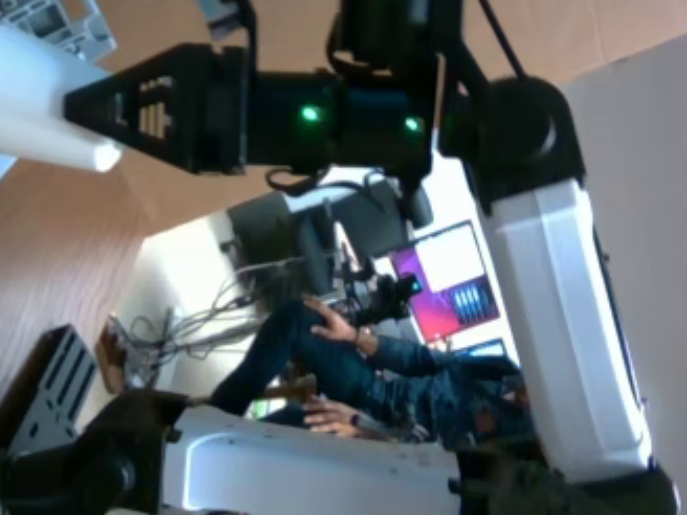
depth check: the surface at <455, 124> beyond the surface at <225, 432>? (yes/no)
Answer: No
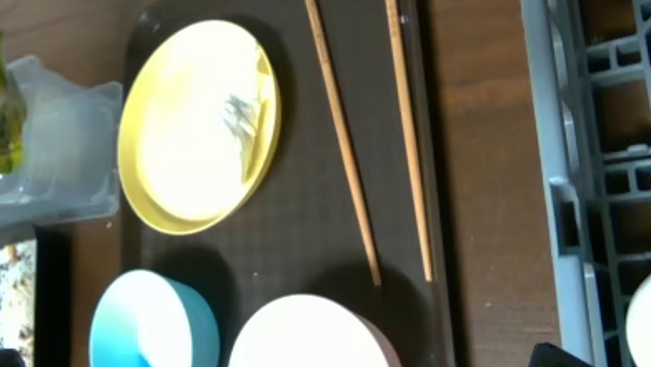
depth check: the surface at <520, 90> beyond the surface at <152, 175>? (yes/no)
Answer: No
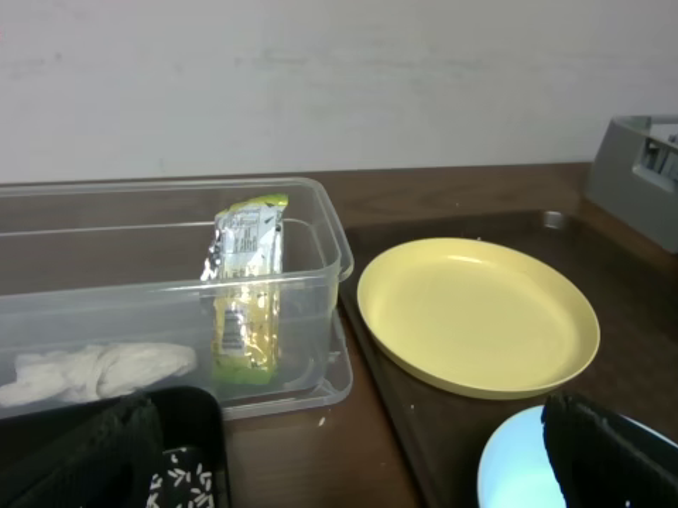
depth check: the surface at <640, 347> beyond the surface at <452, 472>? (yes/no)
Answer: Yes
